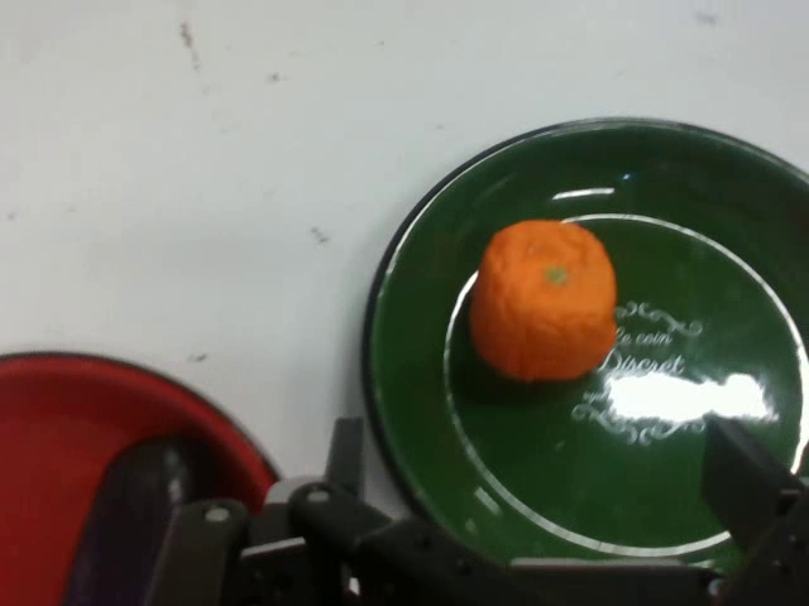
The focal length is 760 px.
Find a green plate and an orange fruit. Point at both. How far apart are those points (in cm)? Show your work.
Green plate: pixel (583, 467), depth ≈ 31.2 cm
Orange fruit: pixel (544, 296), depth ≈ 29.5 cm
Gap across the image ≈ 7.2 cm
Depth gap = 31.2 − 29.5 = 1.7 cm
Straight-line distance = √(gap across the image² + depth gap²) = √(7.2² + 1.7²) = 7.4 cm
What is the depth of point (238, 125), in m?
0.393
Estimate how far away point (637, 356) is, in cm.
33.1
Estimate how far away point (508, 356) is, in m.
0.309
